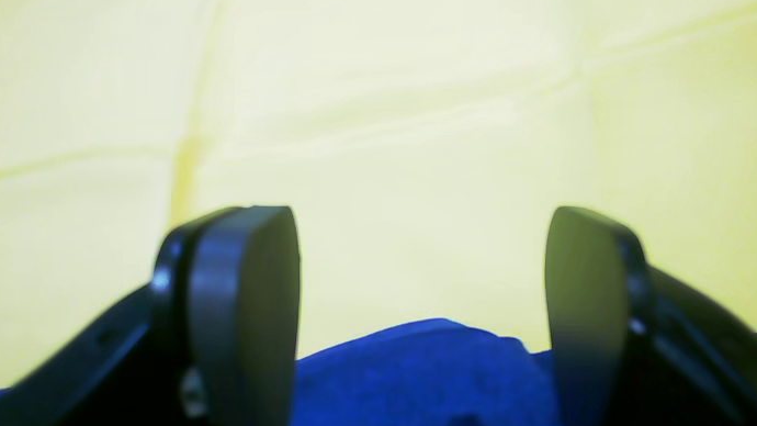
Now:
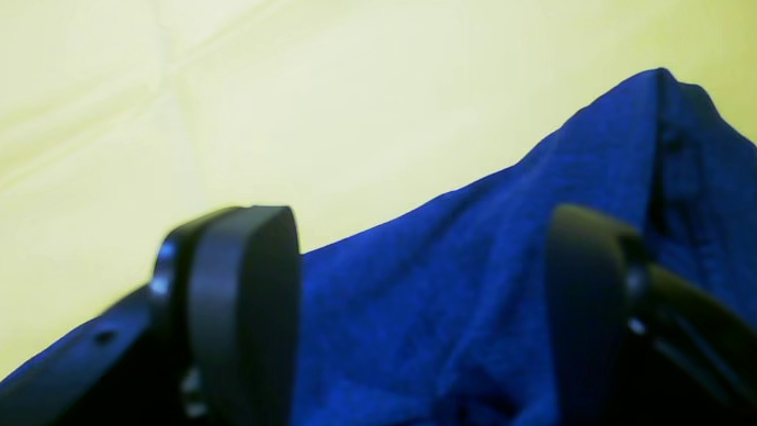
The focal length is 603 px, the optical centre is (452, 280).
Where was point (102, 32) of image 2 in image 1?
[496, 1]
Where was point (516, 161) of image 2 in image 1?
out of view
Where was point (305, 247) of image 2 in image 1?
hidden
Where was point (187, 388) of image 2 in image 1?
on the gripper
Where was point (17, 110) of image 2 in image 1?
[380, 62]
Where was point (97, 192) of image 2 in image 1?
[462, 178]
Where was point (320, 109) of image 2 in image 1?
out of view
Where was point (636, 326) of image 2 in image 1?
on the gripper
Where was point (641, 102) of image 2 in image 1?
out of view
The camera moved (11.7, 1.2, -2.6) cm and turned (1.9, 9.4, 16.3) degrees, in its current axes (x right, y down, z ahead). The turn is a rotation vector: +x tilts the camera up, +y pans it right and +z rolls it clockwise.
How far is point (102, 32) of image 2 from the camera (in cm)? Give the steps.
Match in image 1: (496, 1)
Lens distortion: small
Corrected for the turn = (496, 1) rotated by (-1.9, -9.4, -16.3) degrees = (321, 34)
Disparity in x = 321 - 102 = 219 px
Pixels from centre = 321 - 452 = -131 px
Depth = (focal length × move right - pixels from centre × move ahead) / disparity = (603 × 11.7 - (-131) × (-2.6)) / 219 = (7055.1 - 340.6) / 219 = 6714.5 / 219 = 30.7 cm
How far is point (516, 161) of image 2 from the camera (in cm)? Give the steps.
Match in image 1: out of view, so can't triangulate
Depth ≈ 21.9 cm
